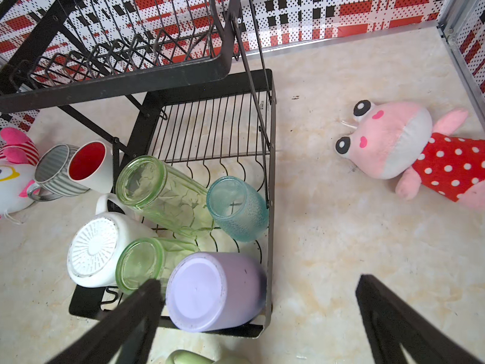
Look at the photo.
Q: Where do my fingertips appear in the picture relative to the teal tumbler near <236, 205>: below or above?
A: below
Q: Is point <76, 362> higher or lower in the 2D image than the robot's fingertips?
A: lower
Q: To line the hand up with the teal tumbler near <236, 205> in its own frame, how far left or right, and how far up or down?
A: left: 2.8 centimeters and down: 5.4 centimeters
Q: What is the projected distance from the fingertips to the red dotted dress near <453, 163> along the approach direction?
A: about 18.6 centimeters
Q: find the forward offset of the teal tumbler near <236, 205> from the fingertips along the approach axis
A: about 15.3 centimeters
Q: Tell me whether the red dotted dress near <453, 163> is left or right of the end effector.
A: right
